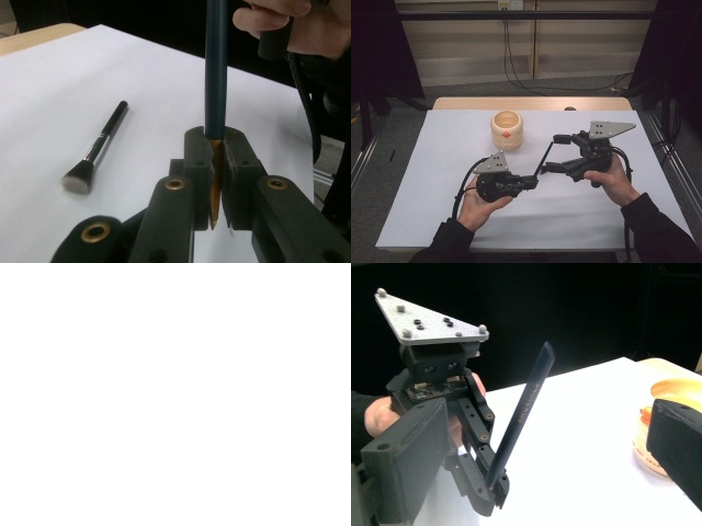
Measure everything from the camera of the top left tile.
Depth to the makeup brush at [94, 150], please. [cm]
~25.5 cm.
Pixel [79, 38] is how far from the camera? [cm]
~49.3 cm.
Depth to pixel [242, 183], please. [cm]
~7.2 cm.
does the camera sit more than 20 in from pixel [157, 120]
No.
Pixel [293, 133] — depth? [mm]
~350 mm.
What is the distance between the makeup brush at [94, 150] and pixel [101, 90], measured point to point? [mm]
~137 mm.
